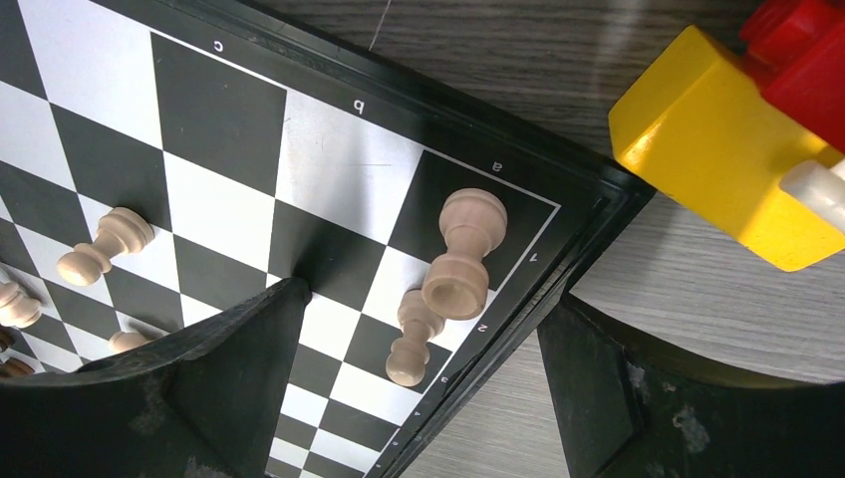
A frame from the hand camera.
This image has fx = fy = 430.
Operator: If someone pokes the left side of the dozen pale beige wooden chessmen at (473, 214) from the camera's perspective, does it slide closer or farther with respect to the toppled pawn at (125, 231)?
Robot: farther
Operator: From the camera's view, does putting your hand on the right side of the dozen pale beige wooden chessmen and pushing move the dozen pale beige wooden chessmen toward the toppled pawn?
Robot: yes
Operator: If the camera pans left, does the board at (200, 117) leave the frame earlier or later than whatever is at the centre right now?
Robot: later
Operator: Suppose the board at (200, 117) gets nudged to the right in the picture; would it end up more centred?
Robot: yes
